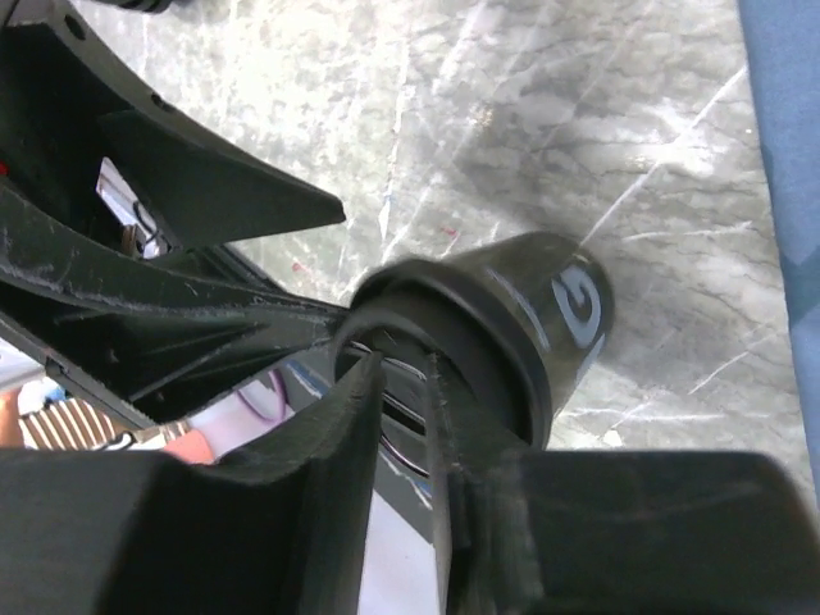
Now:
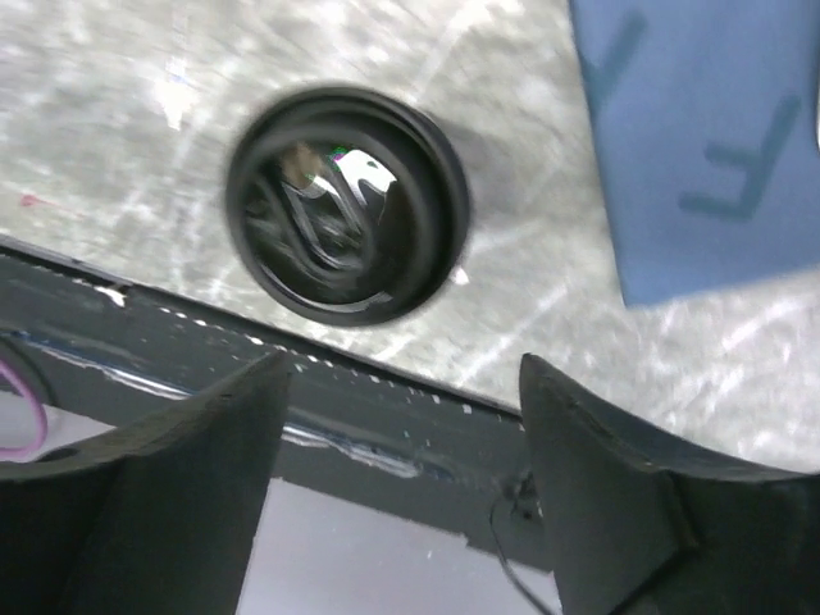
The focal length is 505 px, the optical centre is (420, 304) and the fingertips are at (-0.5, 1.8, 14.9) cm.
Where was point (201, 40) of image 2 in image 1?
[406, 171]
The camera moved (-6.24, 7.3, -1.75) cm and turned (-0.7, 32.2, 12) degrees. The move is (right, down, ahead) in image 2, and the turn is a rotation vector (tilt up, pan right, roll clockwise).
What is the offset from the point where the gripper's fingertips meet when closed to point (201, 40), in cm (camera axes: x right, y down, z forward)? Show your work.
Same point in image 1: (406, 171)
Lens distortion: small
With the camera's turn undone = (406, 171) rotated by (0.7, -32.2, -12) degrees = (45, 176)
Shift in x = 45 - 201 = -156 px
Pixels from centre = 45 - 420 = -375 px
Depth = (focal length * move right - pixels from centre * move ahead) / shift = (505 * (-6.24) - (-375) * (-1.75)) / (-156) = (-3151.2 - 656.25) / (-156) = -3807.45 / (-156) = 24.4 cm
Right of the camera: about -10.7 cm
Down from the camera: about -12.9 cm
Offset = (right, down, depth) - fingertips = (-10.7, -12.9, 24.4) - (-0.5, 1.8, 14.9) = (-10.2, -14.7, 9.5) cm
Between the fingers? no
